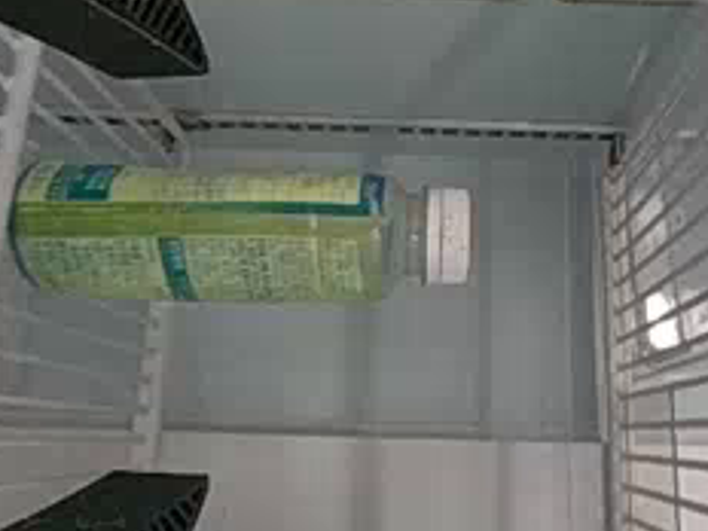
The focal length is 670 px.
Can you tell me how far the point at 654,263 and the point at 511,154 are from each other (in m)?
0.134

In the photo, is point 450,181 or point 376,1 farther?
point 450,181

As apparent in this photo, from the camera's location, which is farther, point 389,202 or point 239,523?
point 239,523

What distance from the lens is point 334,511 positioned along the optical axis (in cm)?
38.7

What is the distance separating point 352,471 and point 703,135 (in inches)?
10.38

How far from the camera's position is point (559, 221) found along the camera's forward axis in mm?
426

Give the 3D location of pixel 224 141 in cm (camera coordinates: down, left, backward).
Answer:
(-7.9, 8.1, -44.3)

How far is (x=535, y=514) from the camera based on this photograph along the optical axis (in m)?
0.370

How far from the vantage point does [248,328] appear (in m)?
0.435

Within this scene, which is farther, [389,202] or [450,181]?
[450,181]

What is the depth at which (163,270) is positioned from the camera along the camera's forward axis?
10.76 inches

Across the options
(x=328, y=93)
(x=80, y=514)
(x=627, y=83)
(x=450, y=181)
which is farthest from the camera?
(x=450, y=181)

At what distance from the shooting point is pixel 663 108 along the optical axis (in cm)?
32.2

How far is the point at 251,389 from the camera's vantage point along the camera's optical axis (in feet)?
1.400

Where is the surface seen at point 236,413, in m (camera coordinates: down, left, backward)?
(0.092, 0.071, -0.424)

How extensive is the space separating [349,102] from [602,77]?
0.146m

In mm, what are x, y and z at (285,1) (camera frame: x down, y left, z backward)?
(-120, 30, -310)

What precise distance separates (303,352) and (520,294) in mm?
143

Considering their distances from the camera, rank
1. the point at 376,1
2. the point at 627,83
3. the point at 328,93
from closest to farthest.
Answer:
the point at 376,1 < the point at 627,83 < the point at 328,93

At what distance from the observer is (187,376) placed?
0.432m

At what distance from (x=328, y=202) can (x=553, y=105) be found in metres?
0.186

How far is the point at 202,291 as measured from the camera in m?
0.280

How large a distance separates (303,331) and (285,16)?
193mm
